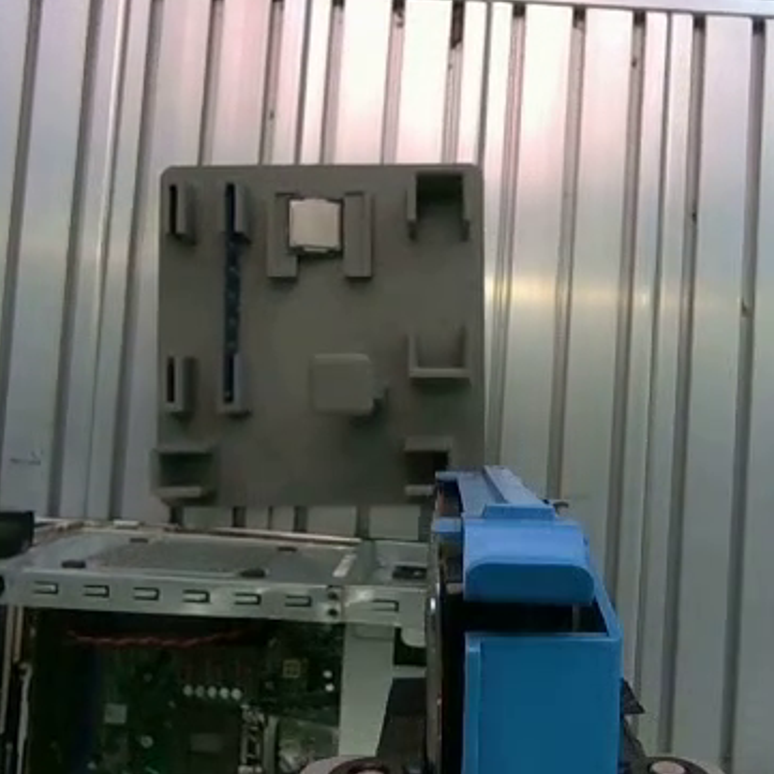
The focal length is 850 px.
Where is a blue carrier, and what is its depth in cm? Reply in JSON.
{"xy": [528, 691], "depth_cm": 11.3}
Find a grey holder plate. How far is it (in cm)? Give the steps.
Pixel: (320, 326)
Edge pixels: (158, 343), (486, 351)
Size in pixels = sqrt((486 - 158)**2 + (351 - 343)**2) = 328 px
Physical size ~ 20.8 cm
Distance from the camera = focal length * physical size / size in pixels = 850 * 20.8 / 328 = 53.9 cm
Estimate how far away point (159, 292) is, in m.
0.540
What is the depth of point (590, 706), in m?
0.113
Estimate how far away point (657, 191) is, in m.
0.556
